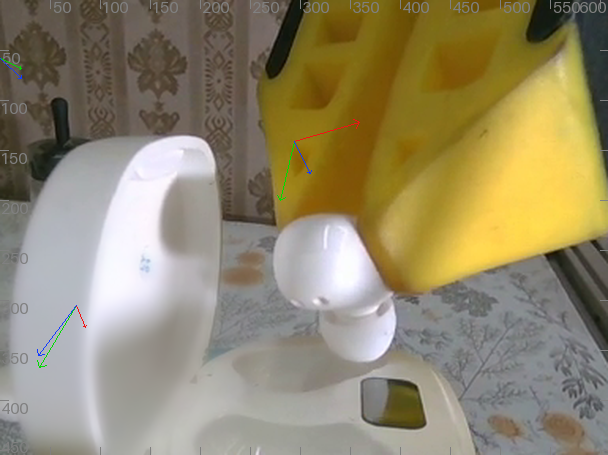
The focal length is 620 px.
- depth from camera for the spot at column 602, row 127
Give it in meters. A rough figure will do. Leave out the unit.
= 0.09
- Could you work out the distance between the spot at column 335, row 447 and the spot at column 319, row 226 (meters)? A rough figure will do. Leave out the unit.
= 0.03
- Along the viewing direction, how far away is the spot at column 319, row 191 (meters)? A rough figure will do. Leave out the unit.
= 0.09
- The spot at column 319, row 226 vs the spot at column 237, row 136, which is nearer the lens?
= spot at column 319, row 226
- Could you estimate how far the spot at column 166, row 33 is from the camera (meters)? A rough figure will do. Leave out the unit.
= 0.69
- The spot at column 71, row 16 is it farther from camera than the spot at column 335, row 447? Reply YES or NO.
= YES.
